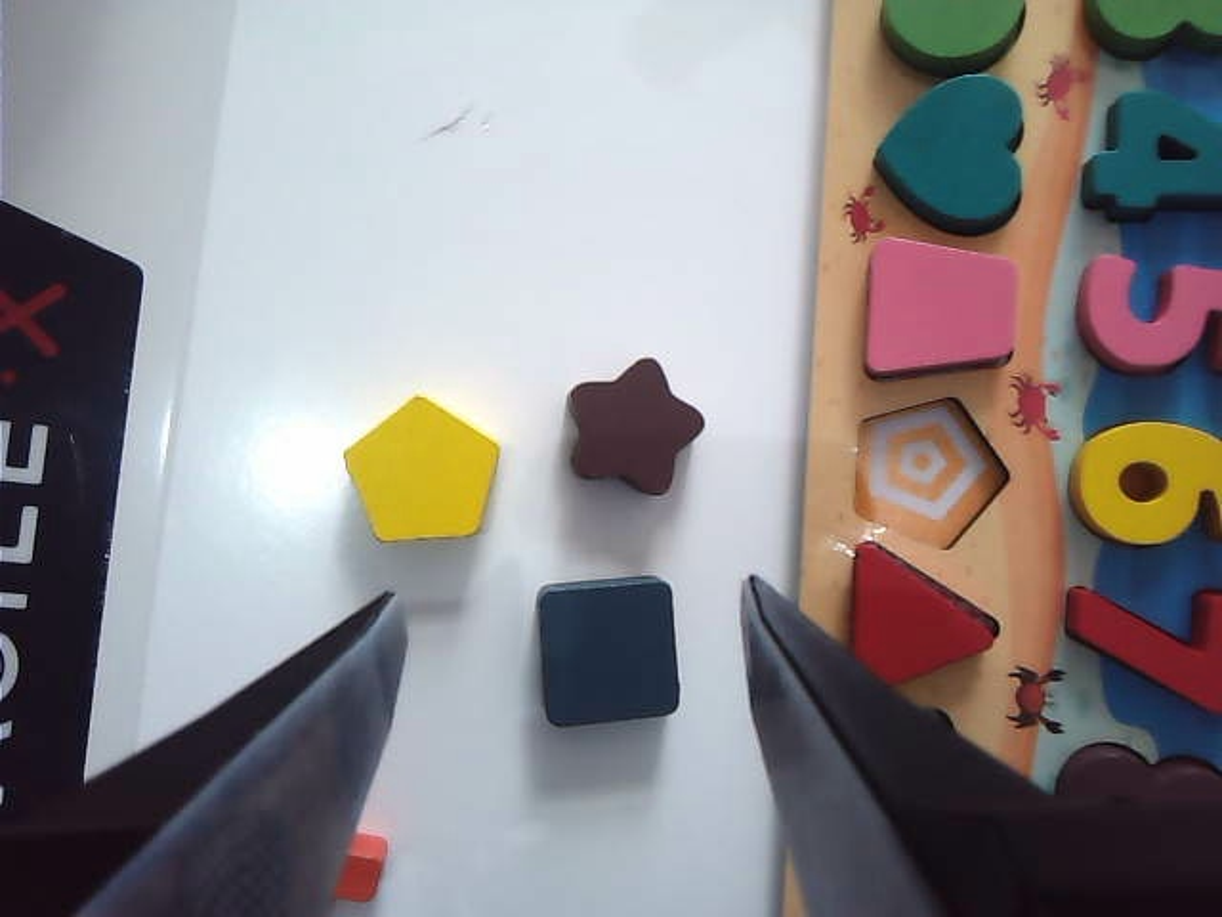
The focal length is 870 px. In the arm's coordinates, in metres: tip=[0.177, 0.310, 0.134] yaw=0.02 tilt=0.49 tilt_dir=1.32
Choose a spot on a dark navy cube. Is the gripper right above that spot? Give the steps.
Dark navy cube: at (604, 629)
Where the gripper would land: (529, 564)
Offset right in the image ≈ 0.018 m
Offset up in the image ≈ -0.013 m
Image right, in the arm's axes = (cos(yaw), sin(yaw)) = (cos(0.02), sin(0.02)) = (1.000, 0.020)
Image up, in the arm's axes = (-sin(yaw), cos(yaw)) = (-0.020, 1.000)
Move = offset right * image right + offset up * image up = 0.018 * (1.000, 0.020) + (-0.013) * (-0.020, 1.000) = (0.018, -0.013) m
Target = tip + move = (0.177, 0.310) + (0.018, -0.013) = (0.195, 0.297) m
Length of the move = sqrt(0.018^2 + (-0.013)^2) = 0.022 m
Lined up (within 0.02 m)? 0.022 >= 0.02, so no
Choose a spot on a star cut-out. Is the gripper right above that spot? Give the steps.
Star cut-out: at (634, 425)
Where the gripper would land: (529, 564)
Offset right in the image ≈ 0.022 m
Offset up in the image ≈ 0.037 m
Image right, in the arm's axes = (cos(yaw), sin(yaw)) = (cos(0.02), sin(0.02)) = (1.000, 0.020)
Image up, in the arm's axes = (-sin(yaw), cos(yaw)) = (-0.020, 1.000)
Move = offset right * image right + offset up * image up = 0.022 * (1.000, 0.020) + 0.037 * (-0.020, 1.000) = (0.021, 0.037) m
Target = tip + move = (0.177, 0.310) + (0.021, 0.037) = (0.198, 0.347) m
Length of the move = sqrt(0.021^2 + 0.037^2) = 0.043 m
Lined up (within 0.02 m)? 0.043 >= 0.02, so no
